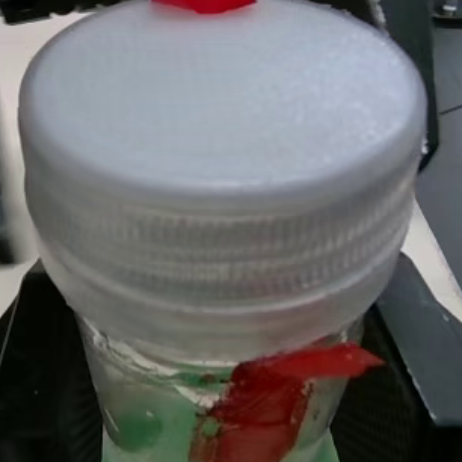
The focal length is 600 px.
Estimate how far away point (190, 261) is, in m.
0.050
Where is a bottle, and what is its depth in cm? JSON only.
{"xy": [201, 289], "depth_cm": 5.1}
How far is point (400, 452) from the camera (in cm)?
5.9
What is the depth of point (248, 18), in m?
0.063
